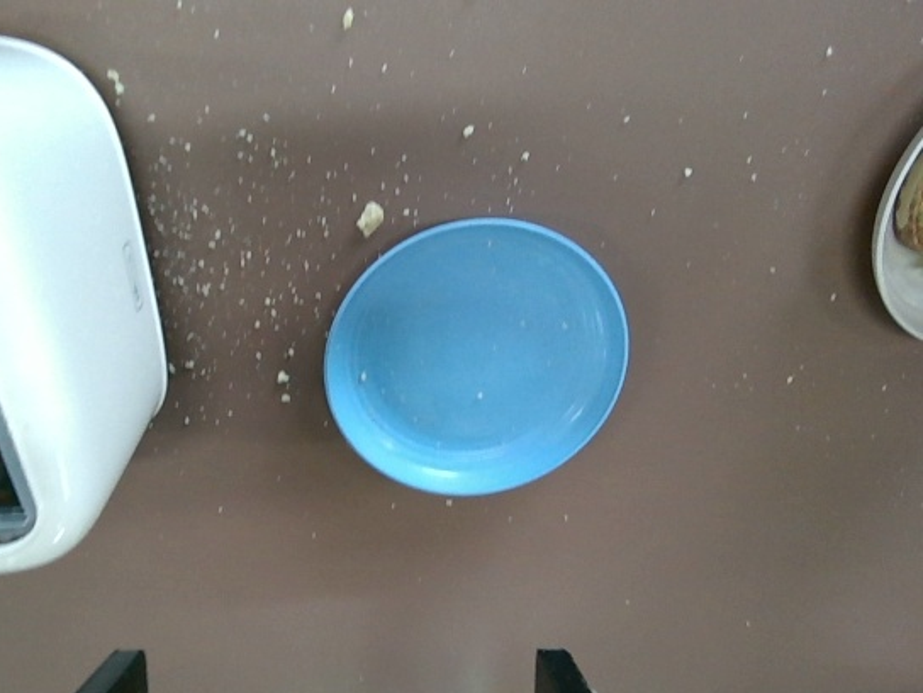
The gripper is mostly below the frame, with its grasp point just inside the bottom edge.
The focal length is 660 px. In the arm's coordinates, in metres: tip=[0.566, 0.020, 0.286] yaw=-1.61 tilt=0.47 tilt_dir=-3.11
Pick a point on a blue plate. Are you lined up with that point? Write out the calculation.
Blue plate: pixel (475, 360)
Going straight down, the gripper lands at: (347, 268)
Error right in the picture ≈ 0.082 m
Error up in the picture ≈ -0.065 m
Picture right, in the arm's axes = (cos(yaw), sin(yaw)) = (cos(-1.61), sin(-1.61)) = (-0.039, -0.999)
Picture up, in the arm's axes = (-sin(yaw), cos(yaw)) = (0.999, -0.039)
Move = error right × picture right + error up × picture up = 0.082 × (-0.039, -0.999) + (-0.065) × (0.999, -0.039) = (-0.068, -0.079) m
Target = tip + move = (0.566, 0.020) + (-0.068, -0.079) = (0.498, -0.059) m
Distance to move = √((-0.068)² + (-0.079)²) = 0.104 m
Lined up (within 0.02 m)? 0.104 ≥ 0.02, so no
